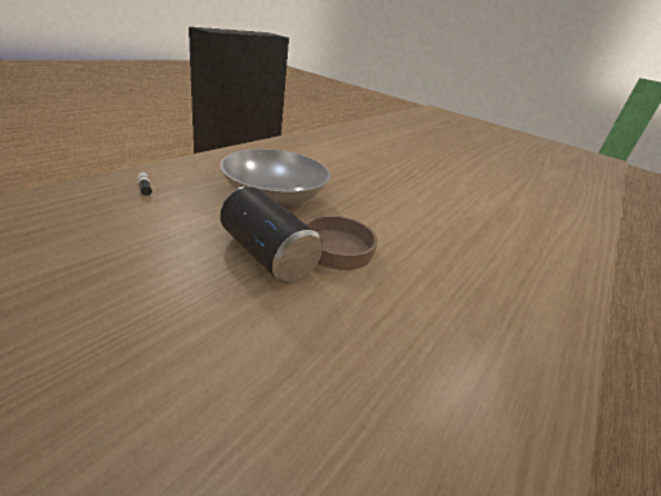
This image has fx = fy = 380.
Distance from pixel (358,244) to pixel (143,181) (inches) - 12 in
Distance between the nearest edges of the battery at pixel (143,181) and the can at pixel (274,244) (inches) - 6 in
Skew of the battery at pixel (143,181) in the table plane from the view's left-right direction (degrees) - 62°
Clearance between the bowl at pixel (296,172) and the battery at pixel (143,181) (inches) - 4 in
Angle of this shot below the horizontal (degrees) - 32°
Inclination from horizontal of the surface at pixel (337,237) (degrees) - 2°
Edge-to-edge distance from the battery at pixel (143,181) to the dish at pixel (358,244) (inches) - 9 in
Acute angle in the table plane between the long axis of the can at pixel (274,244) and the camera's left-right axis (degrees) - 49°
